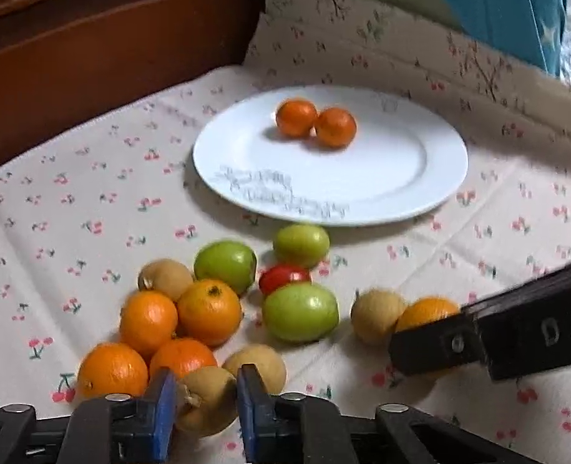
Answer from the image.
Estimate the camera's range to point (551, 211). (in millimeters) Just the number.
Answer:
296
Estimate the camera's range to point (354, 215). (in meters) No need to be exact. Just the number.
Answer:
0.28
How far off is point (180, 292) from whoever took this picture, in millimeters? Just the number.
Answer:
227
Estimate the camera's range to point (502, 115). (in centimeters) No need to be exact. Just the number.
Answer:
35
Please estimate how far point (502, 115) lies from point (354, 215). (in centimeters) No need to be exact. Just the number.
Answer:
19
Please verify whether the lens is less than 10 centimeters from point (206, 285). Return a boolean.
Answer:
false
